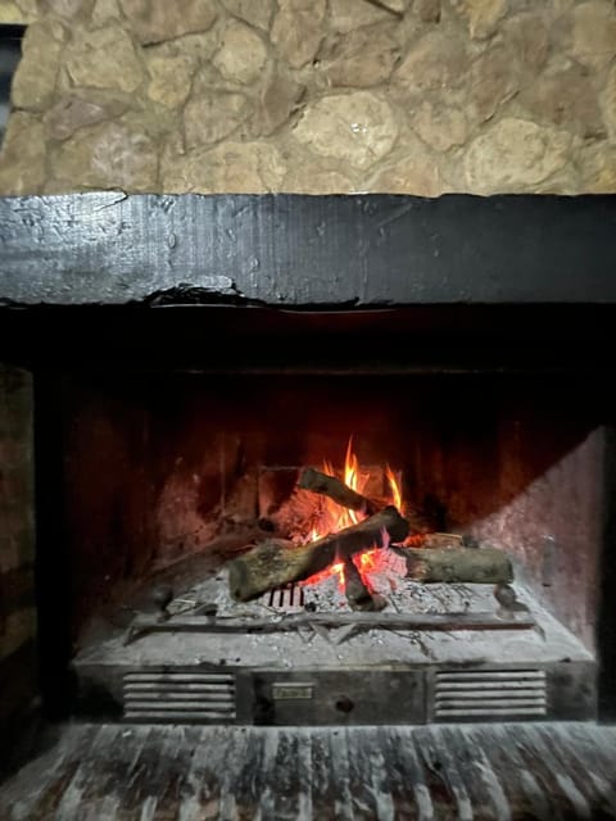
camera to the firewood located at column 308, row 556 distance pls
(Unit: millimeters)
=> About 951 millimeters
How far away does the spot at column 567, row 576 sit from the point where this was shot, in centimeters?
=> About 83.5 centimeters
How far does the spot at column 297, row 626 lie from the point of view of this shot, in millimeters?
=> About 838 millimeters
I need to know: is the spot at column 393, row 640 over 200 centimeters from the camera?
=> No
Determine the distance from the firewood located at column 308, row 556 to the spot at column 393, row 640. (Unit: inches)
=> About 7.4 inches
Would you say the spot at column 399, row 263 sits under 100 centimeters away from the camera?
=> Yes
